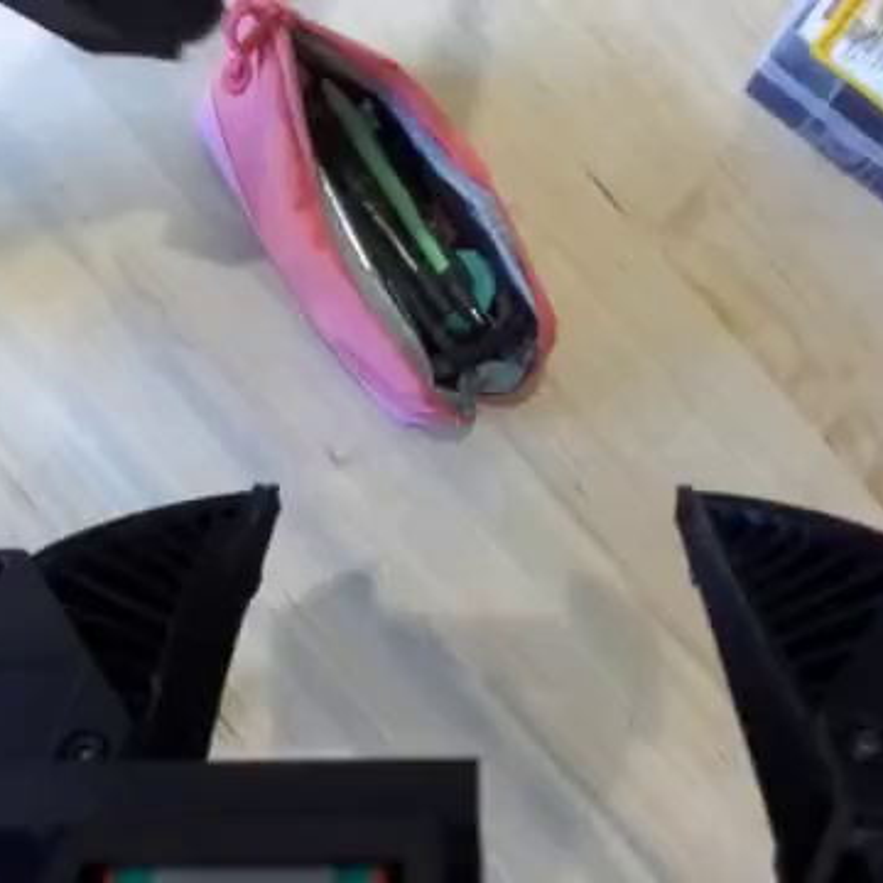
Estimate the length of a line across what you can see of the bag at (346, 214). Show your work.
Real size ≈ 11.2 cm
Edge pixels: (271, 257), (470, 145)
Size in pixels = √((470 − 271)² + (257 − 145)²) = 228 px
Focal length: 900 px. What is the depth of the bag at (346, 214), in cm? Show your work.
Distance from the camera = focal length × real size / size in pixels = 900 × 11.2 / 228 = 44.2 cm
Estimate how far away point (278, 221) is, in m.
0.424
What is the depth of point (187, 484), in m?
0.457
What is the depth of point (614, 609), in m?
0.472
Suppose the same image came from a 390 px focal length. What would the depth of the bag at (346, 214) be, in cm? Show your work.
Distance from the camera = focal length × real size / size in pixels = 390 × 11.2 / 228 = 19.2 cm
